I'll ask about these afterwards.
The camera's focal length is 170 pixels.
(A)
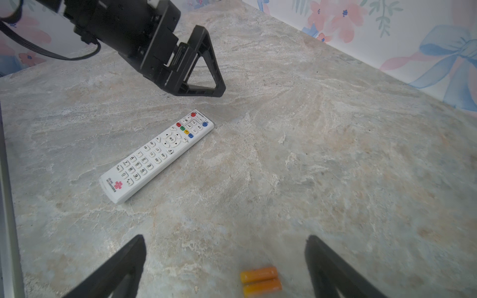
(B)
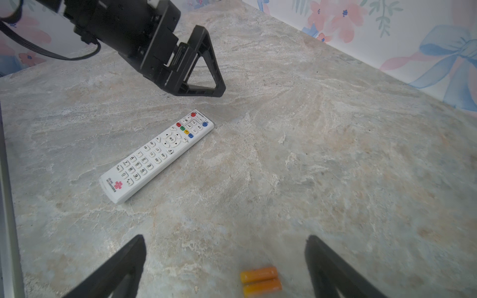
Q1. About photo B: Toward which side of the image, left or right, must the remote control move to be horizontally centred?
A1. Right

